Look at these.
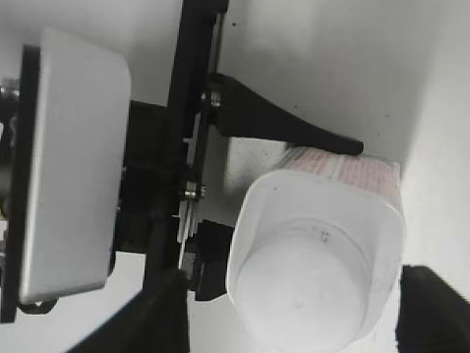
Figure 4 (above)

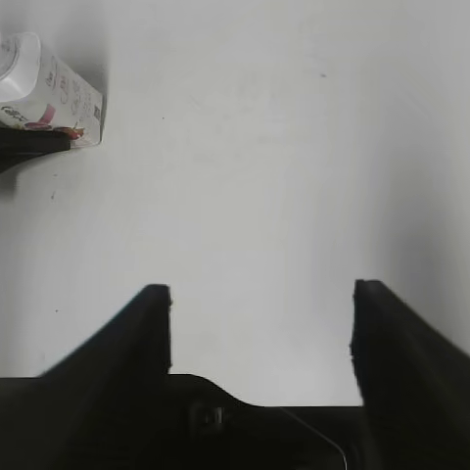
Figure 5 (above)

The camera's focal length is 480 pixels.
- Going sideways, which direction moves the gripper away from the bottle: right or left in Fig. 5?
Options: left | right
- right
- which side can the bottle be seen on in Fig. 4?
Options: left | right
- right
